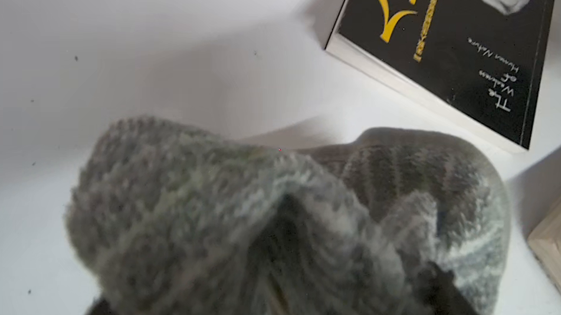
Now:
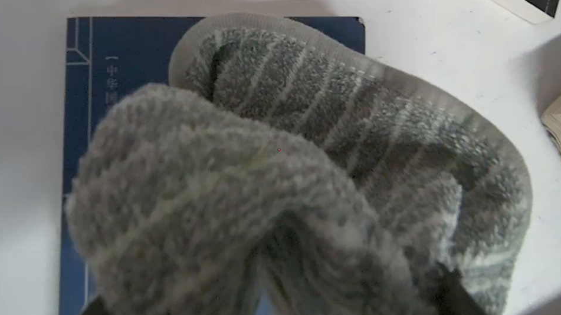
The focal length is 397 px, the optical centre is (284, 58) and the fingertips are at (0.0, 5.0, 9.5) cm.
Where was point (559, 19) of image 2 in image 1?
[533, 150]
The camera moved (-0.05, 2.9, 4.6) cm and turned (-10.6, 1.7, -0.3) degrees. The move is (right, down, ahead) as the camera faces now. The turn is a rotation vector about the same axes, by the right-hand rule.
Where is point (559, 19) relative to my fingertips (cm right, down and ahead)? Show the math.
Same point in image 1: (533, 150)
Lens distortion: small, but non-square pixels can throw off triangulation
Estimated depth ≈ 23.9 cm
Right of the camera ≈ 16.6 cm
Down from the camera ≈ -2.2 cm
Offset = (right, down, depth) − fingertips = (16.6, -2.2, 23.9) − (0.0, 5.0, 9.5) = (16.6, -7.2, 14.4) cm
Between the fingers? no
